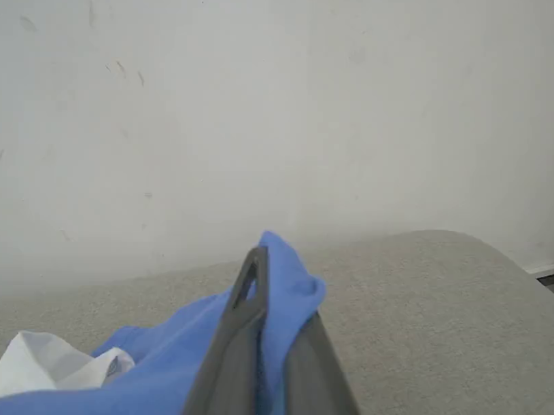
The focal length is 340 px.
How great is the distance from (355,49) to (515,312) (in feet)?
1.135

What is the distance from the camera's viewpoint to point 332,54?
412 millimetres

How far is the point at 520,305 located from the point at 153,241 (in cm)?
46.8

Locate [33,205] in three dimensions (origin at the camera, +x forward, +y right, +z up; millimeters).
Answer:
(423, -313, 3)

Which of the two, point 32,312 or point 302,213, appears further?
point 302,213

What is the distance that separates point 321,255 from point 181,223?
0.210 meters

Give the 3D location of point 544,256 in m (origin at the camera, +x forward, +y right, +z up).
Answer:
(0.796, 0.640, -0.117)

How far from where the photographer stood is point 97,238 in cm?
47.2

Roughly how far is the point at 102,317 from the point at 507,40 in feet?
2.031

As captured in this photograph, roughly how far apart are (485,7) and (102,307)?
1.931 feet

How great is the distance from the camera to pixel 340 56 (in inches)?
16.39

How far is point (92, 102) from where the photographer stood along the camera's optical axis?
1.233 feet

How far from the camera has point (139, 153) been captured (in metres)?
0.420

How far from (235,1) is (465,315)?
0.405 meters

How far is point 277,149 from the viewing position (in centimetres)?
46.4

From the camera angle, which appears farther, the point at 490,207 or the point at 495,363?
the point at 490,207

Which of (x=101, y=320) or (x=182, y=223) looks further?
(x=182, y=223)

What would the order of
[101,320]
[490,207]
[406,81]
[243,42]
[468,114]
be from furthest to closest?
[490,207] → [468,114] → [406,81] → [243,42] → [101,320]

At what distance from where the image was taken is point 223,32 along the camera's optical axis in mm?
369

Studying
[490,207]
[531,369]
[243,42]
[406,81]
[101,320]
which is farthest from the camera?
[490,207]

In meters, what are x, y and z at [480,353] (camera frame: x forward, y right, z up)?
(0.298, 0.182, -0.131)

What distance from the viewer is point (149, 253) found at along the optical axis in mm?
506

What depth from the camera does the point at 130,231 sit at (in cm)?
47.9
